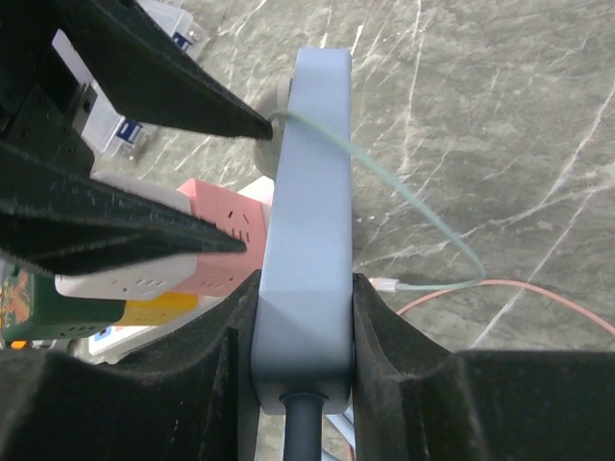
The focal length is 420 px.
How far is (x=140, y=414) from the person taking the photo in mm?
51

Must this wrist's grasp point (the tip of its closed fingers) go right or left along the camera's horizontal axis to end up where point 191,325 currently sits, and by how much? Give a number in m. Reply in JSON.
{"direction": "left", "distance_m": 0.027}

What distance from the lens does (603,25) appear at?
264mm

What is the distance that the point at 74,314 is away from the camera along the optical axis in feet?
0.852

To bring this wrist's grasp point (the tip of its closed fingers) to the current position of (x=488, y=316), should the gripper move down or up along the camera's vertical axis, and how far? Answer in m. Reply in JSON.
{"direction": "down", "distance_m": 0.036}

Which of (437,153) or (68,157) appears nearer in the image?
(68,157)

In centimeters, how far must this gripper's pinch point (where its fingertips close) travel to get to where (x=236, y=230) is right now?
14.8

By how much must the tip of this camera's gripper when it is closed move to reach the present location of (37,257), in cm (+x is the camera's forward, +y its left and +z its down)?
(0.7, 10.0, -0.8)

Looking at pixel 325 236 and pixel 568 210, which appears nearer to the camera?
pixel 325 236

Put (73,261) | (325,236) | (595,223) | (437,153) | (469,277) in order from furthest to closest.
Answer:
(437,153) > (469,277) > (595,223) > (73,261) > (325,236)

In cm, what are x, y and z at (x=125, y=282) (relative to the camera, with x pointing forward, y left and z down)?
(24.4, 10.5, 3.0)

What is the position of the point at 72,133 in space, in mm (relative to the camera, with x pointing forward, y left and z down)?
(182, 101, -42)

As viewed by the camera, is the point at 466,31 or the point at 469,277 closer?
the point at 469,277

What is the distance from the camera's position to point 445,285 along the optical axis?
277mm

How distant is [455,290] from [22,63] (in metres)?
0.254

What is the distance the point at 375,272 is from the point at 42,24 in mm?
239

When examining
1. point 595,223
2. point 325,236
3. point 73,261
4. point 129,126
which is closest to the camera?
point 325,236

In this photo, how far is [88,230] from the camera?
15.5cm

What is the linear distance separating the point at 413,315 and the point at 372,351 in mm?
215

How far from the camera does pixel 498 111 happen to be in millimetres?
290

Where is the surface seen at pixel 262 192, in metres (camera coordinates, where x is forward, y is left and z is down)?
(0.325, 0.034, -0.029)

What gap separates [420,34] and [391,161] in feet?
0.384

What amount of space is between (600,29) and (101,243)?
1.058 feet

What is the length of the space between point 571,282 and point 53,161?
272 mm

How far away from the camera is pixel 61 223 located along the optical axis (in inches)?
5.97

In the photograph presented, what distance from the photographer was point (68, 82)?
182 millimetres

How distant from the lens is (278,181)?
0.148m
